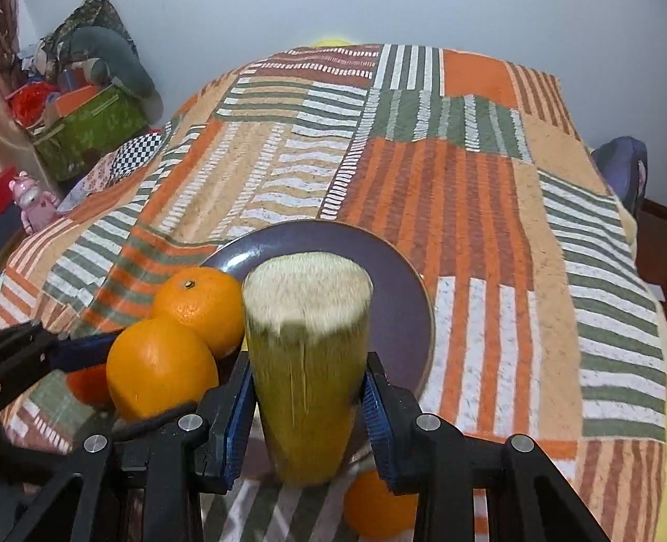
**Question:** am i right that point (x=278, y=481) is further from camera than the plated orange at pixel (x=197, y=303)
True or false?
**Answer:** False.

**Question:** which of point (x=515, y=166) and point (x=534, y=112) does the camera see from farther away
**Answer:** Point (x=534, y=112).

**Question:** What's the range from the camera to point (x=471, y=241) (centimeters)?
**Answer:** 24.6 centimetres.

